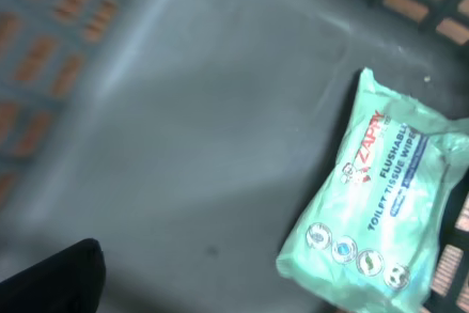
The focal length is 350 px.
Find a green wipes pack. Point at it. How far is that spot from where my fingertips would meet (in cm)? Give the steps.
Where the fingertips would meet: at (278, 259), depth ≈ 9.5 cm
Green wipes pack: at (358, 254), depth ≈ 18.7 cm
Forward = object depth - fingertip depth = 18.7 - 9.5 = 9.2 cm
Right of the fingertips ≈ 4.2 cm
Down from the fingertips ≈ 3.0 cm
Distance = √(forward² + right² + down²) = √(9.2² + 4.2² + 3.0²) = 10.5 cm
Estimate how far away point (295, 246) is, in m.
0.194
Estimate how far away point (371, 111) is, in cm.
20.1
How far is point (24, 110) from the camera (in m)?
0.176
